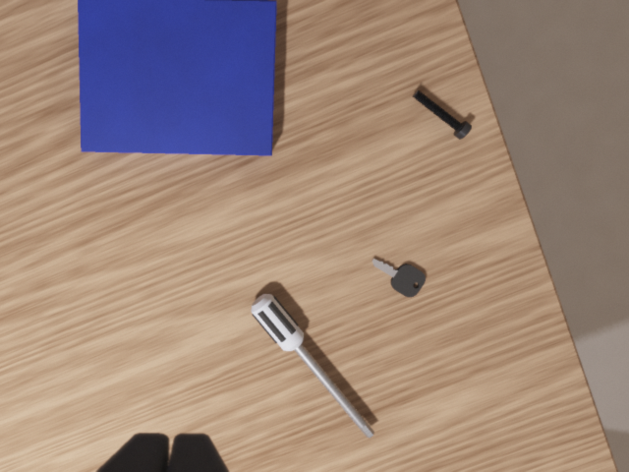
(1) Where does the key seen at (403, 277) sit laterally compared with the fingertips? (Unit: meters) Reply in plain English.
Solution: Measured left/right from the fingertips, the key seen at (403, 277) sits 0.126 m right.
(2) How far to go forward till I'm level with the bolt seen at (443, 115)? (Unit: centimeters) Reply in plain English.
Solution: To be level with the bolt seen at (443, 115), the gripper must still advance 29.7 cm.
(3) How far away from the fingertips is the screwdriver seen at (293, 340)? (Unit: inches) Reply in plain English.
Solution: The screwdriver seen at (293, 340) lies roughly 11.9 in from the fingertips.
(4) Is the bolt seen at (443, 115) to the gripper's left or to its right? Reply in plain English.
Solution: With respect to the fingers, the bolt seen at (443, 115) is located on the right.
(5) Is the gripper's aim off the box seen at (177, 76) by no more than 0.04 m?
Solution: no
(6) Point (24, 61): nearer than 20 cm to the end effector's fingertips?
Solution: no
